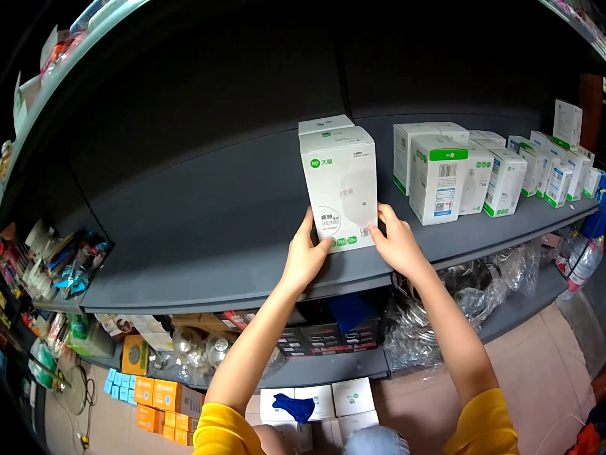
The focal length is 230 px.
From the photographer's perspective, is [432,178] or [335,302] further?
[335,302]

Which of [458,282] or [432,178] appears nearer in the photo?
[432,178]

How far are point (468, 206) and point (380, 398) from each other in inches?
26.84

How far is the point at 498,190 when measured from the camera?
0.35 meters

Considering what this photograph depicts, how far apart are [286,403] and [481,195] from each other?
69.6cm

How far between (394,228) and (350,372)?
501 mm

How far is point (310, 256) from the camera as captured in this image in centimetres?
32.1

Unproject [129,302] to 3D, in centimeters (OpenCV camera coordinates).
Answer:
(-43.5, 18.1, 43.8)

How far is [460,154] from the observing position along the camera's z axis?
0.32m

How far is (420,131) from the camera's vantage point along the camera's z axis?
0.42m

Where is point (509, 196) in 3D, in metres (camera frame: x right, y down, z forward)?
(0.434, -0.068, 0.346)

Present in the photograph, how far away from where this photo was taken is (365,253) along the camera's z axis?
0.39 metres

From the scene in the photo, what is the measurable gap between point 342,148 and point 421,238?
239mm

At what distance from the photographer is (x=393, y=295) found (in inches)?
21.59

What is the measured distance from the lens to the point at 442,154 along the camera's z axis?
0.33 m

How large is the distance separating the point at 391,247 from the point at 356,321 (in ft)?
0.94

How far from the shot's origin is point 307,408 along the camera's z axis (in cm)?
48.2

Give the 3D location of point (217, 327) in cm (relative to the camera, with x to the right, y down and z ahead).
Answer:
(-28.4, 32.3, 67.7)

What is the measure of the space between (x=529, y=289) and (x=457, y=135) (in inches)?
17.99

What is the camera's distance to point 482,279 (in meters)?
0.47
